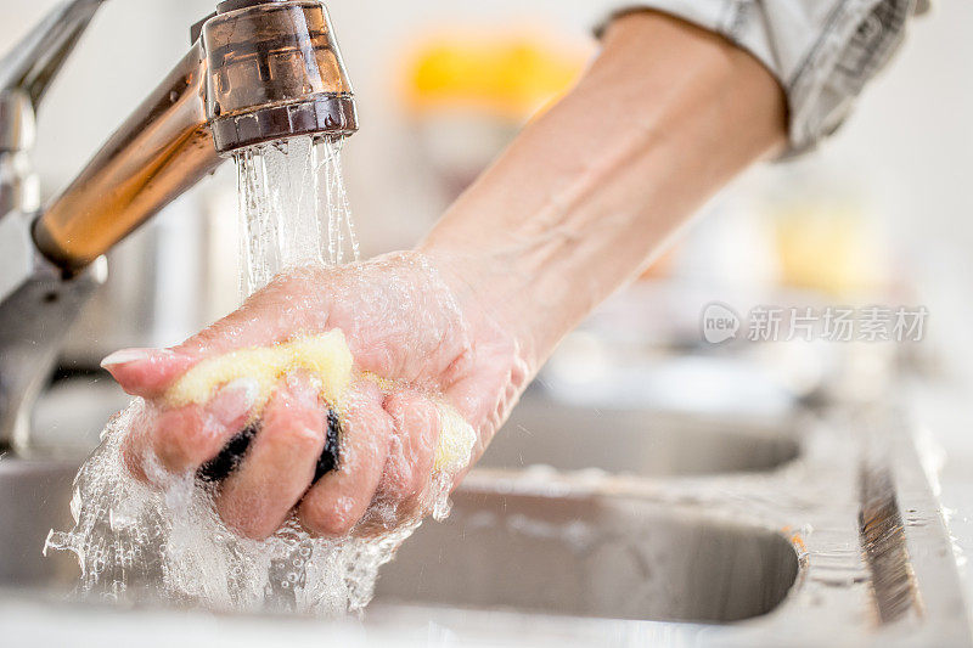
What's the depth of the stainless steel sink at (x=592, y=562) in this frame?
A) 137.9 cm
B) 299.6 cm
C) 63.5 cm

C)

Distance between the yellow sponge at (x=327, y=378) and the stainless steel sink at (x=592, y=562) please
A) 21.0 cm
B) 13.2 cm
C) 33.3 cm

A)

Depth estimate for the yellow sponge at (x=327, y=378), please.
A) 22.6 cm
B) 46.4 cm

B)

